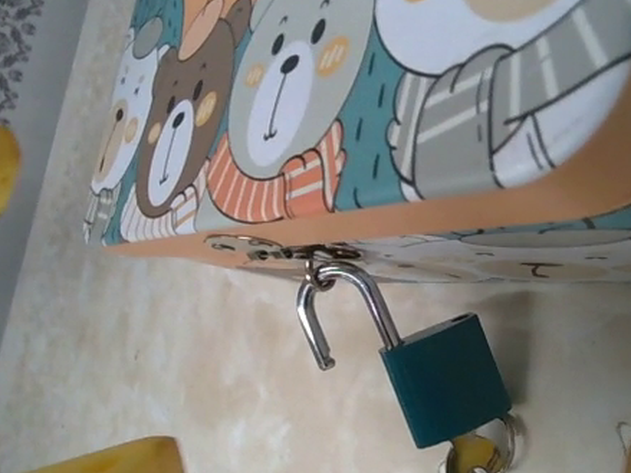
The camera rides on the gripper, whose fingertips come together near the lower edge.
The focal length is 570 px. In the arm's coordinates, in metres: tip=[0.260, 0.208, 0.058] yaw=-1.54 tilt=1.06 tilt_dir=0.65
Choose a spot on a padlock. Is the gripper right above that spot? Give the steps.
Padlock: at (444, 374)
Where the gripper would land: (562, 460)
Gap right in the image ≈ -0.015 m
Gap up in the image ≈ 0.018 m
Image right, in the arm's axes = (cos(yaw), sin(yaw)) = (cos(-1.54), sin(-1.54)) = (0.031, -1.000)
Image up, in the arm's axes = (-sin(yaw), cos(yaw)) = (1.000, 0.031)
Move = gap right * image right + gap up * image up = -0.015 * (0.031, -1.000) + 0.018 * (1.000, 0.031) = (0.018, 0.016) m
Goal = tip + move = (0.260, 0.208) + (0.018, 0.016) = (0.278, 0.224) m
Distance to move = sqrt(0.018^2 + 0.016^2) = 0.024 m
Lined up (within 0.02 m)? 0.024 >= 0.02, so no
